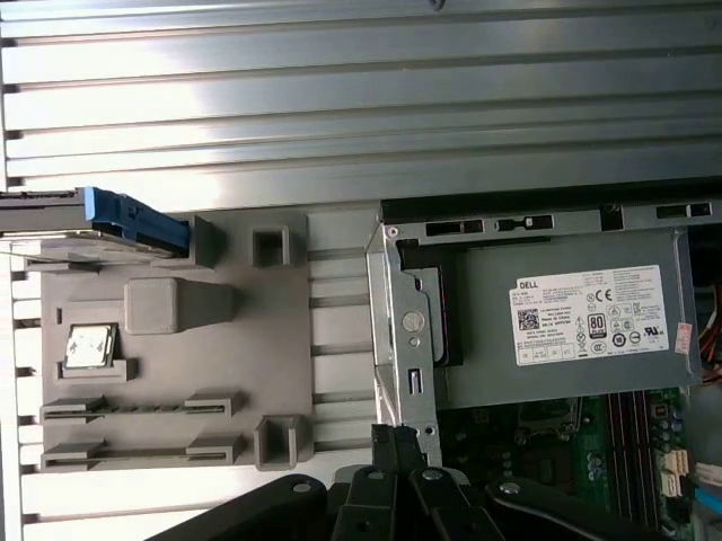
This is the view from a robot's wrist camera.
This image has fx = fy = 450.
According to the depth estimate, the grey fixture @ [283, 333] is 36.5 cm from the camera.
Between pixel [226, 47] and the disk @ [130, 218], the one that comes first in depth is the disk @ [130, 218].
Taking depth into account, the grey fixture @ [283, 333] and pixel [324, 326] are 3.4 cm apart.
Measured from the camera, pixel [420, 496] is 10.1 cm away.
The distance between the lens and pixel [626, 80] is 38.5 cm.
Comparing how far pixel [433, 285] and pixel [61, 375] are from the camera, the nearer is pixel [433, 285].
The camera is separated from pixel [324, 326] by 37.1 cm.
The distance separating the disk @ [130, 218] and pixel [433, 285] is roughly 16.6 cm.
